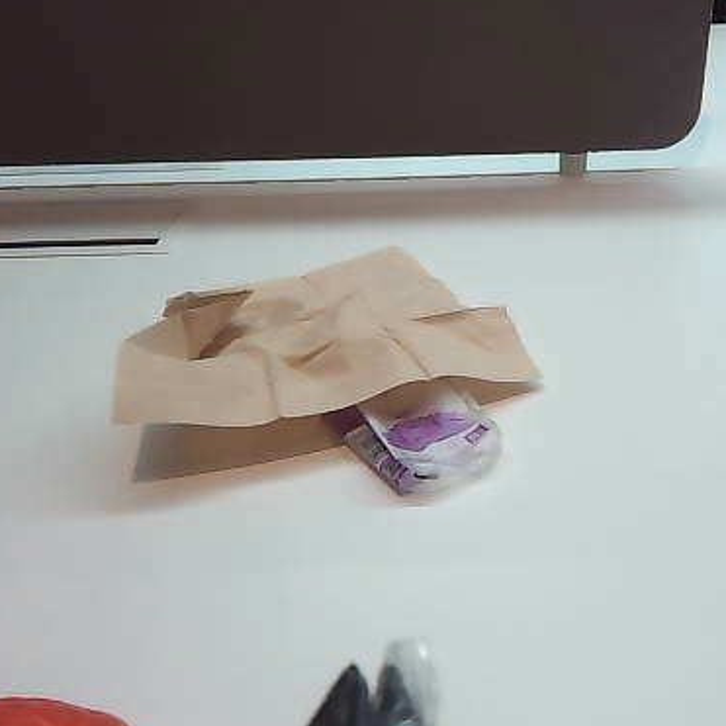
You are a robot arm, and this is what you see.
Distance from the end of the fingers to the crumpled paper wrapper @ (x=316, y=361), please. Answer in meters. 0.340
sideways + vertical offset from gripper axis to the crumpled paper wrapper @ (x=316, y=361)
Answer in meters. 0.067 to the left, 0.153 down
